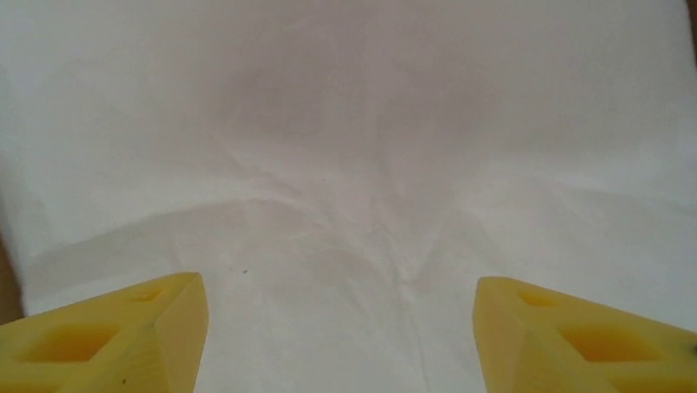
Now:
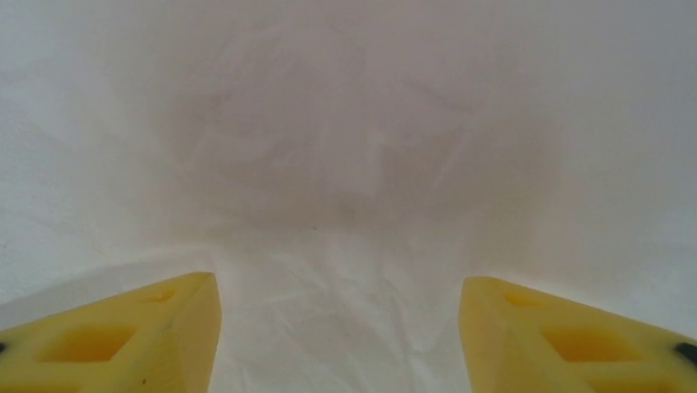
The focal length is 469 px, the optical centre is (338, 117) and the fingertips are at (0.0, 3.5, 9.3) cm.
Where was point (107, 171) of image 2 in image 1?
[160, 135]
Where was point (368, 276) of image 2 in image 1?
[365, 219]
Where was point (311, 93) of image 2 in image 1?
[322, 73]
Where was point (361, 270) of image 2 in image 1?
[360, 215]
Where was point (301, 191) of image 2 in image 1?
[314, 150]
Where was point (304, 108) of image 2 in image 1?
[317, 85]
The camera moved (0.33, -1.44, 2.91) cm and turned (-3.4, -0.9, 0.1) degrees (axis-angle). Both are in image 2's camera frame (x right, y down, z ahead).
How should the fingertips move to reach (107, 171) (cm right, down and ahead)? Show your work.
Match in image 1: (160, 135)
Lens distortion: small
Corrected for the turn = (160, 135) rotated by (3.4, 0.9, -0.1) degrees = (168, 107)
Shift in y = 107 - 171 = -64 px
Pixels from centre = 107 - 117 = -10 px
Depth = (focal length · move down - pixels from centre · move ahead) / shift = (469 · (-1.44) - (-10) · 2.91) / (-64) = (-675.36 - (-29.1)) / (-64) = -646.26 / (-64) = 10.1 cm
Right of the camera = (x - centre x) · depth / focal length = (107 - 338) · 10.1 / 469 = -5.0 cm
Down from the camera = (y - centre y) · depth / focal length = (171 - 117) · 10.1 / 469 = 1.2 cm
From the fingertips = (right, down, depth) - fingertips = (-5.0, 1.2, 10.1) - (0.0, 3.5, 9.3) = (-5.0, -2.3, 0.8) cm
If I closed now, would that point be between the fingertips? no
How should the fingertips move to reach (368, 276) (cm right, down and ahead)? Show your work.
Match in image 1: (365, 219)
Lens distortion: small
Corrected for the turn = (365, 219) rotated by (3.4, 0.9, -0.1) degrees = (372, 190)
Shift in y = 190 - 276 = -86 px
Pixels from centre = 190 - 117 = 73 px
Depth = (focal length · move down - pixels from centre · move ahead) / shift = (469 · (-1.44) - 73 · 2.91) / (-86) = (-675.36 - 212.43) / (-86) = -887.79 / (-86) = 10.3 cm
Right of the camera = (x - centre x) · depth / focal length = (368 - 338) · 10.3 / 469 = 0.7 cm
Down from the camera = (y - centre y) · depth / focal length = (276 - 117) · 10.3 / 469 = 3.5 cm
From the fingertips = (right, down, depth) - fingertips = (0.7, 3.5, 10.3) - (0.0, 3.5, 9.3) = (0.7, 0.0, 1.0) cm
If I closed now, would that point be between the fingertips? maybe
